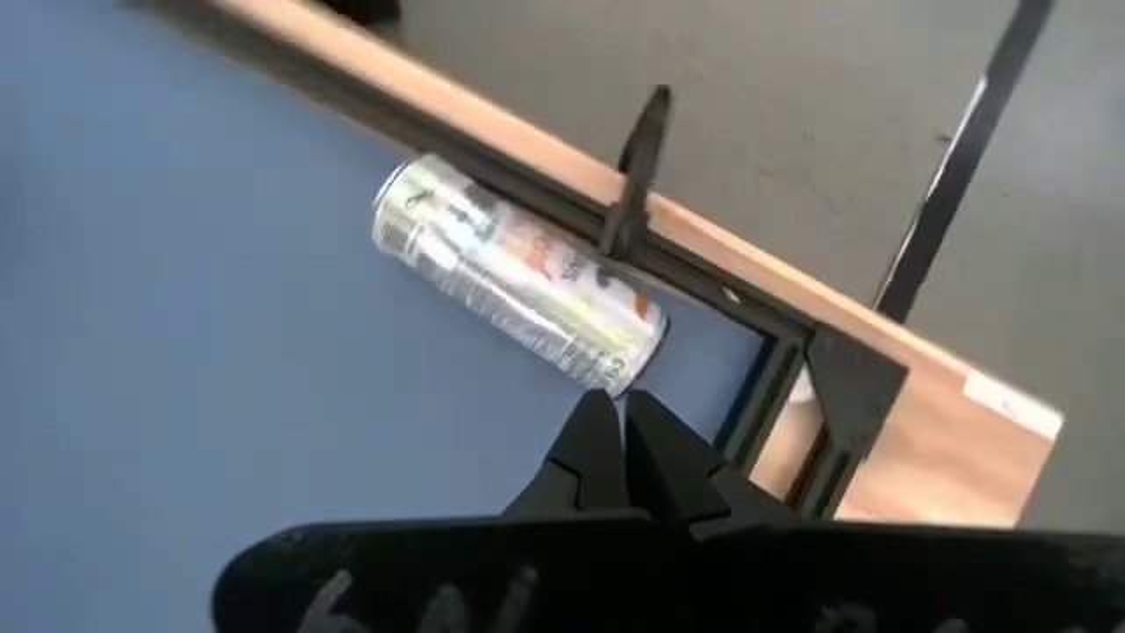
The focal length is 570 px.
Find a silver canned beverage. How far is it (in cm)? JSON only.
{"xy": [494, 255], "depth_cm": 26.1}
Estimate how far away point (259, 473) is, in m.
0.311
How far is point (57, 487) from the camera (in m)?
0.304
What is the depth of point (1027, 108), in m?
1.119
